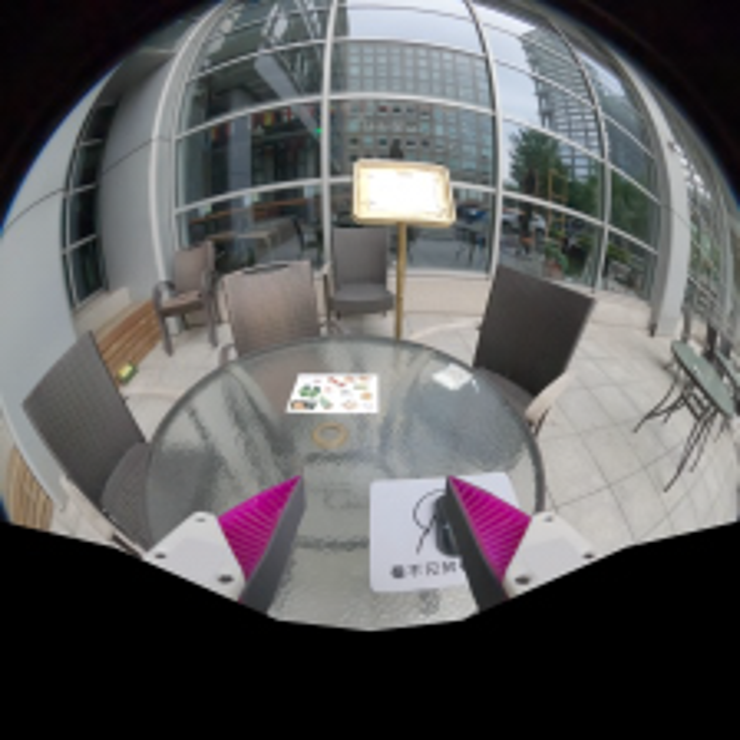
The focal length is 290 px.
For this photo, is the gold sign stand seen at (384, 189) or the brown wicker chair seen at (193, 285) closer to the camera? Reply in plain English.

I'd say the gold sign stand.

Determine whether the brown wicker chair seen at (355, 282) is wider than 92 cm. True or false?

false

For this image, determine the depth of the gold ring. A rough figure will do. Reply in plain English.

Estimated at 60 cm.

